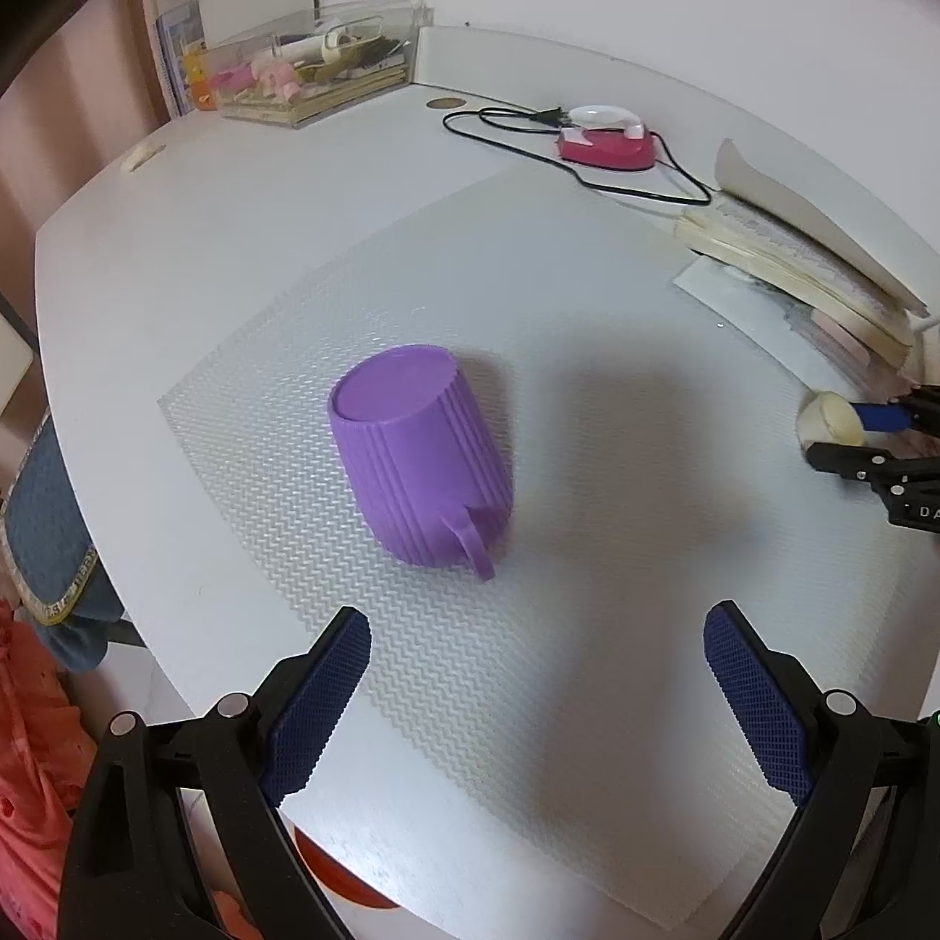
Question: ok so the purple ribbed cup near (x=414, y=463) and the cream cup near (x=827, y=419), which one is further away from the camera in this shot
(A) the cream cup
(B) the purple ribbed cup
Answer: (A)

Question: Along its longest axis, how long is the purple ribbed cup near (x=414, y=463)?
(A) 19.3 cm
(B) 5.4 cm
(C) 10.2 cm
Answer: (C)

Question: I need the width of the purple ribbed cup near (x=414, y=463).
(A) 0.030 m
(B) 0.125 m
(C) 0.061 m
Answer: (C)

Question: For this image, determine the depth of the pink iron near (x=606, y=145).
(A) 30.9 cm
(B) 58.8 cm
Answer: (A)

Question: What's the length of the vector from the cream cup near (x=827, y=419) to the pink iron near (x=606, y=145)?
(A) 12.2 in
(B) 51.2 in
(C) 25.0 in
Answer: (A)

